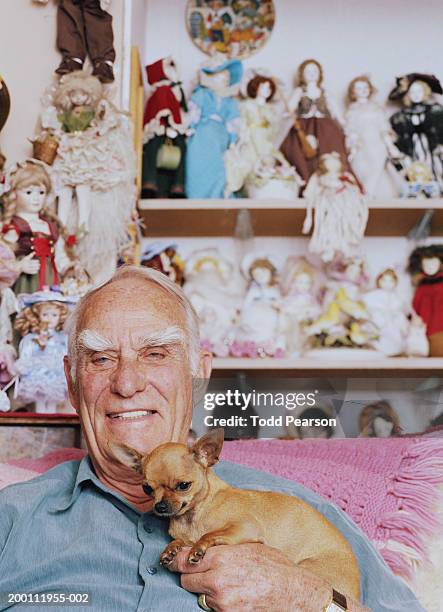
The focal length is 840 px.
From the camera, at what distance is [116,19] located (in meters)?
2.04

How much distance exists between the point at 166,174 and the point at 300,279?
0.47 metres

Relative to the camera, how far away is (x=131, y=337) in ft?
3.05

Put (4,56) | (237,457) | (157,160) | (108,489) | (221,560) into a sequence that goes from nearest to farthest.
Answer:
1. (221,560)
2. (108,489)
3. (237,457)
4. (4,56)
5. (157,160)

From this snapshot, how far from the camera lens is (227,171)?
2.33 metres

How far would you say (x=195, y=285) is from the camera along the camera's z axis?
2332 millimetres

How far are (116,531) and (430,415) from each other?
0.60m

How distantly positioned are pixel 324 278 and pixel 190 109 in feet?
2.01

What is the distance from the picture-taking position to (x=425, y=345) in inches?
88.0

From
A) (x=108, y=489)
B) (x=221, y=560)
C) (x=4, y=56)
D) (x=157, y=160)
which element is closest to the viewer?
(x=221, y=560)

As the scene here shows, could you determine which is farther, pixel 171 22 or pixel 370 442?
pixel 171 22

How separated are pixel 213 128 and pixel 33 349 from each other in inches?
39.2

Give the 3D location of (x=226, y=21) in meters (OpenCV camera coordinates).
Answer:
(0.02, -0.86, 2.55)

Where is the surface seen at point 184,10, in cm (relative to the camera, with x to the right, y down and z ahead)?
(-11, -89, 256)

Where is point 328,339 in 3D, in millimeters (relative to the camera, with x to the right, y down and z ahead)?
(279, 87, 2203)

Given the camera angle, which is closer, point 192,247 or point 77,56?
point 77,56

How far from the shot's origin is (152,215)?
7.59 feet

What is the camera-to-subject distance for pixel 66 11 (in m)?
1.97

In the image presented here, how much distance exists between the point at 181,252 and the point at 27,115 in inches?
28.1

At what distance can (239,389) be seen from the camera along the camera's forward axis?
1672mm

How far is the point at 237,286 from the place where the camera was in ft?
7.79

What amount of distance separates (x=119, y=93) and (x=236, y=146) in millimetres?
463

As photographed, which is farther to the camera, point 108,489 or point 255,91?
point 255,91
